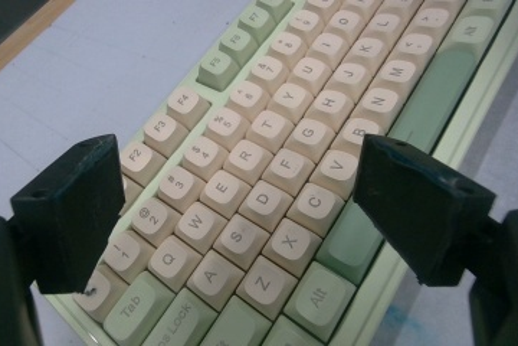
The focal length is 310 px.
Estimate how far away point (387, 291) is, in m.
0.112
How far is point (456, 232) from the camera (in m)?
0.068
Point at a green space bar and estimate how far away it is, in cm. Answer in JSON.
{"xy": [351, 244], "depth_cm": 11.5}
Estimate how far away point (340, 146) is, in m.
0.135
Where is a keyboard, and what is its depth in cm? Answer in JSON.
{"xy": [249, 261], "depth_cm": 12.4}
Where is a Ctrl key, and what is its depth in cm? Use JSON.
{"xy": [315, 307], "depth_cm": 10.8}
